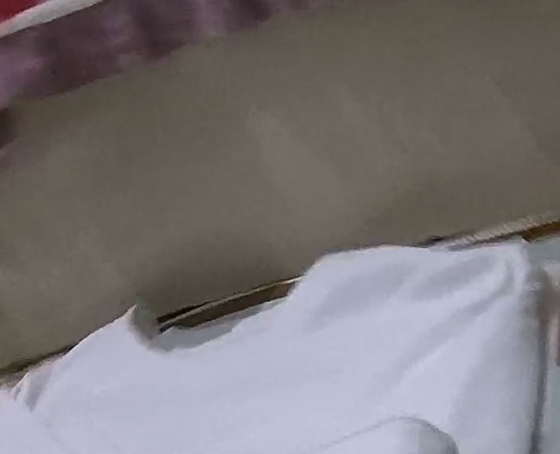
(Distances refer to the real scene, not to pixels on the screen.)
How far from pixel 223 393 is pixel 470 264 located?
0.144m

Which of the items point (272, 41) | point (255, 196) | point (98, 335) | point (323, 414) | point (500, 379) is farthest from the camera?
point (98, 335)

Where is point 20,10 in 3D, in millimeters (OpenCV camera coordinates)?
(-148, -128, 332)

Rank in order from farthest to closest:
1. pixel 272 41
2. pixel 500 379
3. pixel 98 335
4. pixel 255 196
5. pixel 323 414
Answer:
pixel 98 335, pixel 255 196, pixel 272 41, pixel 323 414, pixel 500 379

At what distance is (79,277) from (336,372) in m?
0.286

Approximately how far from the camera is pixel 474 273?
0.890 ft

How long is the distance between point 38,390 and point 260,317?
0.738 feet

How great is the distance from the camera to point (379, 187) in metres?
0.348

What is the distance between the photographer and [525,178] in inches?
12.06

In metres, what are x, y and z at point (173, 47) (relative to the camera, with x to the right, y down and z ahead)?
(-0.060, -0.099, 0.340)

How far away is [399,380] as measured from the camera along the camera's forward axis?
0.834ft

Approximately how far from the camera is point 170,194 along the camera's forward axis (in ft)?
1.356

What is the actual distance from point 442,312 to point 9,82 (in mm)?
256

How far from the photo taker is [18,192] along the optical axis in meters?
0.475

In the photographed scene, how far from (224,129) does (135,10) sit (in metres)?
0.087

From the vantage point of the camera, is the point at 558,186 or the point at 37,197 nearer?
the point at 558,186

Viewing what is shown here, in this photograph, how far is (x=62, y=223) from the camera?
18.67 inches

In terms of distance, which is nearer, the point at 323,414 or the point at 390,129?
the point at 323,414

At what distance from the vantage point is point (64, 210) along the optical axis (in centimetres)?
46.5

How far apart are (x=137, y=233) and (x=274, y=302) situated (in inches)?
4.53

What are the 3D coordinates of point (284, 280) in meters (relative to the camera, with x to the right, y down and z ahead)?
(0.003, 0.034, 0.413)

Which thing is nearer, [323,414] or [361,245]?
[323,414]

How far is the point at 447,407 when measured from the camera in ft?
0.720
